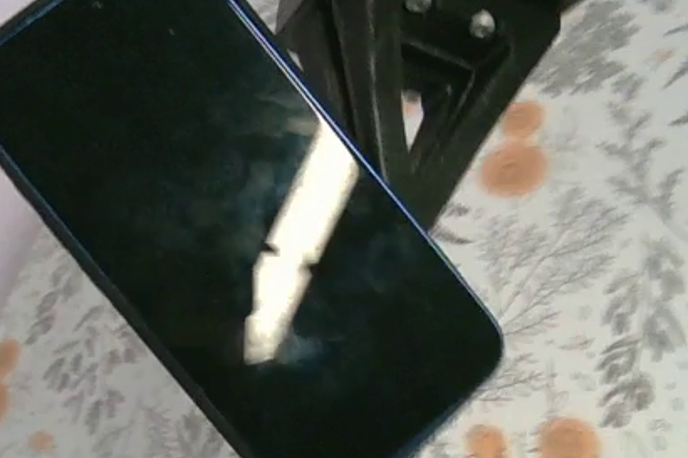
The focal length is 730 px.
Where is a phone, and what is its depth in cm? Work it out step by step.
Position in the image: (150, 123)
Opposite edges: (121, 311), (342, 132)
Apparent size = sqrt((342 - 121)**2 + (311 - 132)**2) = 284 px
Actual size ~ 7.2 cm
Depth = focal length * actual size / apparent size = 730 * 7.2 / 284 = 18.5 cm
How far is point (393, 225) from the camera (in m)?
0.189
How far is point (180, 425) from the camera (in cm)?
46.3
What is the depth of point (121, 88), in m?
0.183
